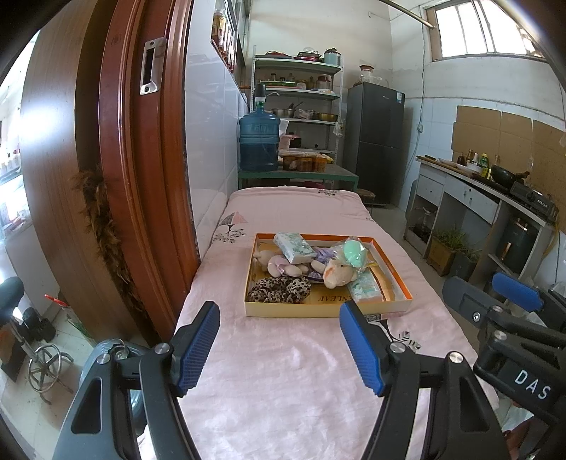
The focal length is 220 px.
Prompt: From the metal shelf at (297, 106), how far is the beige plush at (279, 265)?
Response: About 2.427 m

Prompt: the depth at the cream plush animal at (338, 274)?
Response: About 0.364 m

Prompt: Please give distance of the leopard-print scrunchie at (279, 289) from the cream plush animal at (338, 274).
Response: About 0.105 m

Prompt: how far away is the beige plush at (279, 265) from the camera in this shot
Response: About 0.384 m

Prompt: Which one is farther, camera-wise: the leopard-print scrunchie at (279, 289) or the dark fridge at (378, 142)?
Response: The dark fridge

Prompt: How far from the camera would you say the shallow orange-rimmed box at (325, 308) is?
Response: About 0.332 m

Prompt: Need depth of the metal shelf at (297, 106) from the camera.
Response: About 2.139 m

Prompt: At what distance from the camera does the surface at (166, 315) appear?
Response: About 0.445 m

